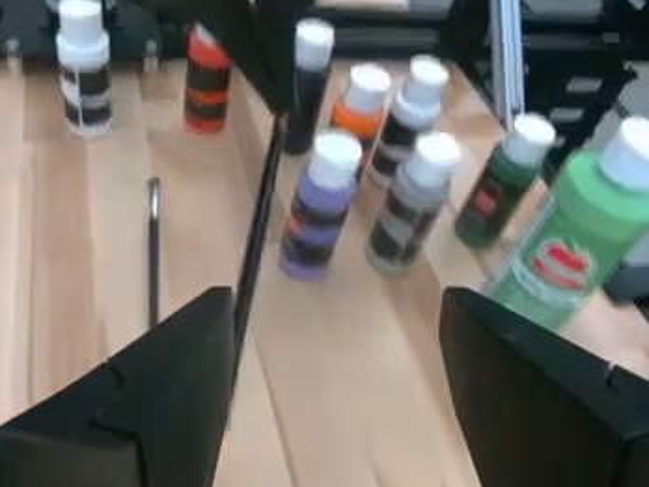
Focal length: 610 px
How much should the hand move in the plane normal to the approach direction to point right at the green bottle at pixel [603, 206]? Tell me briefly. The gripper should go 13.3 cm right and 4.1 cm down.
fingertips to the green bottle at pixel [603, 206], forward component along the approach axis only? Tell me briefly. Approx. 16.8 cm.
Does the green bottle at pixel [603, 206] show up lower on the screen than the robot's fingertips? No.
